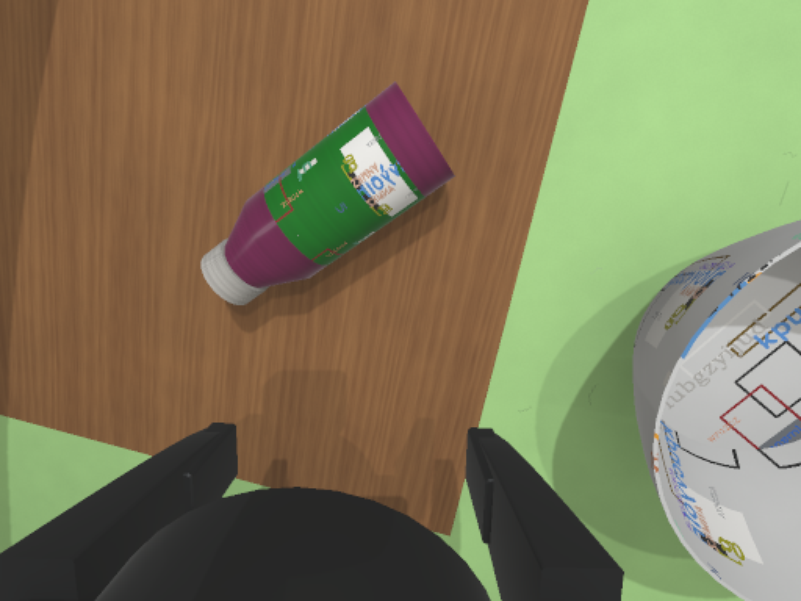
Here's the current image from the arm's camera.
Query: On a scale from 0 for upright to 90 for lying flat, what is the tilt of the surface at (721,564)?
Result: 9 deg.
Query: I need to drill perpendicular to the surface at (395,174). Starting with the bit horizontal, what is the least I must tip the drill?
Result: 64 deg.
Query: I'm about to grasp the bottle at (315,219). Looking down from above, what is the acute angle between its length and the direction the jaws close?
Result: 35 deg.
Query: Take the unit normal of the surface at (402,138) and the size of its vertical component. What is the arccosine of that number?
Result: 3 deg.
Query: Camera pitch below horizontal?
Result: 74 deg.
